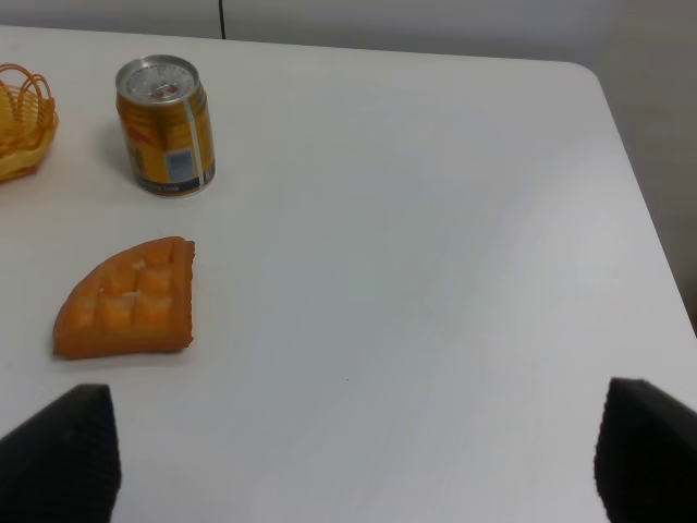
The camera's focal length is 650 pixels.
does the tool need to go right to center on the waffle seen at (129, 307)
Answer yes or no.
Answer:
No
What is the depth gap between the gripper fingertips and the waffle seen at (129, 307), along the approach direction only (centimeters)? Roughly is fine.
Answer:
28 centimeters
